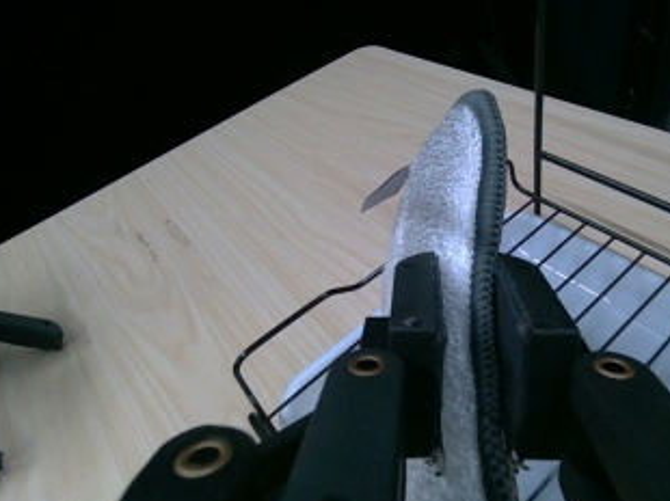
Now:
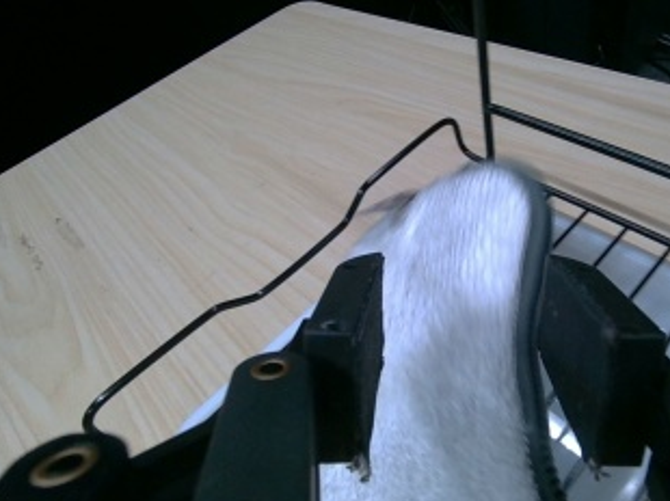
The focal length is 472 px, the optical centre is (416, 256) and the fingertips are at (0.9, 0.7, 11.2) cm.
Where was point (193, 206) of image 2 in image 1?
[282, 216]
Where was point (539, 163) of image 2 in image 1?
[575, 198]
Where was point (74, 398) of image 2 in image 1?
[193, 363]
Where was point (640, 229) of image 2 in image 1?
[655, 254]
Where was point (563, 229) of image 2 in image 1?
[592, 252]
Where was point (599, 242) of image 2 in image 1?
[621, 263]
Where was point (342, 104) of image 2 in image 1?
[406, 139]
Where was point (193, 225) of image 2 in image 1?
[282, 232]
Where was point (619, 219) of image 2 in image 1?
[638, 246]
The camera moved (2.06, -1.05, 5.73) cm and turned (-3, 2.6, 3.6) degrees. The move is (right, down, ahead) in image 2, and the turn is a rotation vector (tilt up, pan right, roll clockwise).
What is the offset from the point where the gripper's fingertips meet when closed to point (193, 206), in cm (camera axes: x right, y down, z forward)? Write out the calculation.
Match in image 1: (282, 216)
Lens distortion: small
Corrected for the turn = (282, 216) rotated by (3, -2.6, -3.6) degrees = (255, 200)
Disparity in x = 255 - 193 = 62 px
Pixels from centre = 255 - 416 = -161 px
Depth = (focal length * move right - pixels from centre * move ahead) / disparity = (472 * 2.06 - (-161) * 5.73) / 62 = (972.32 - (-922.53)) / 62 = 1894.85 / 62 = 30.6 cm
Right of the camera ≈ -14.6 cm
Down from the camera ≈ -3.3 cm
Offset = (right, down, depth) - fingertips = (-14.6, -3.3, 30.6) - (0.9, 0.7, 11.2) = (-15.5, -4.0, 19.4) cm
Between the fingers? no
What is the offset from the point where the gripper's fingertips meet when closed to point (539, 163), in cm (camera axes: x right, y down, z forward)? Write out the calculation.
Match in image 1: (575, 198)
Lens distortion: small
Corrected for the turn = (575, 198) rotated by (3, -2.6, -3.6) degrees = (548, 165)
Disparity in x = 548 - 539 = 9 px, too small to triangulate
Depth by eye ≈ 26.2 cm
Right of the camera = (x - centre x) * depth / focal length = (539 - 416) * 26.2 / 472 = 6.8 cm
Down from the camera = (y - centre y) * depth / focal length = (163 - 256) * 26.2 / 472 = -5.2 cm
Offset = (right, down, depth) - fingertips = (6.8, -5.2, 26.2) - (0.9, 0.7, 11.2) = (5.9, -5.9, 15.0) cm
Between the fingers? no
